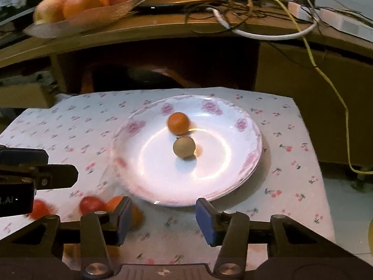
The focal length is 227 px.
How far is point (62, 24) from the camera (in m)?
0.315
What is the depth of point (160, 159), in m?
0.281
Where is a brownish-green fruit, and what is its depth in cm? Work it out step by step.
Position in the image: (184, 147)
Opposite edges: (182, 136), (186, 159)
Size in pixels = sqrt((186 - 182)**2 + (159 - 136)**2) = 23 px
Physical size ~ 2.9 cm
Distance = focal length * physical size / size in pixels = 227 * 2.9 / 23 = 28.6 cm
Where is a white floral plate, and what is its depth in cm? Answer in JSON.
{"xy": [224, 177], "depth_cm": 24.1}
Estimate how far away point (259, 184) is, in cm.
23.8
